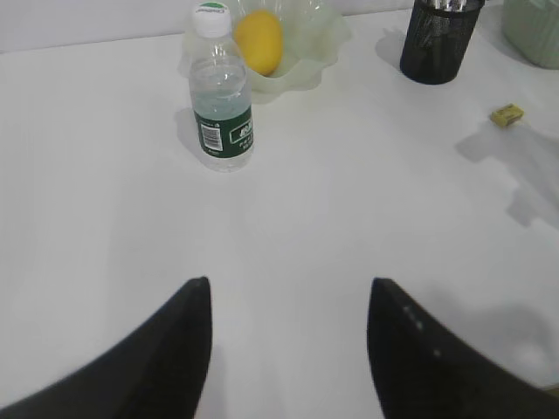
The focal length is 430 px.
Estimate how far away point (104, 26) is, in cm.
62.8
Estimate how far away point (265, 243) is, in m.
0.42
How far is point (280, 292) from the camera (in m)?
0.38
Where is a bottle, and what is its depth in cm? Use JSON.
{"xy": [218, 80], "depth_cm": 39.5}
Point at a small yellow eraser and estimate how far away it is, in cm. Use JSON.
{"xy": [507, 115], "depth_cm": 51.6}
